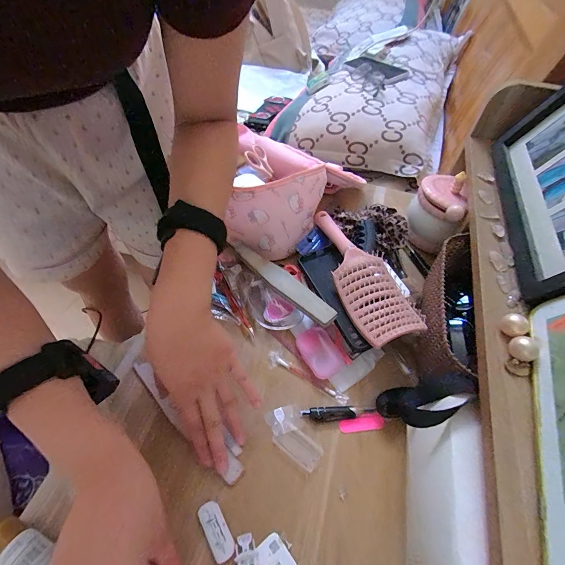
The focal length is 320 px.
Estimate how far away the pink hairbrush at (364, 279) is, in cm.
39.8
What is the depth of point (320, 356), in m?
0.374
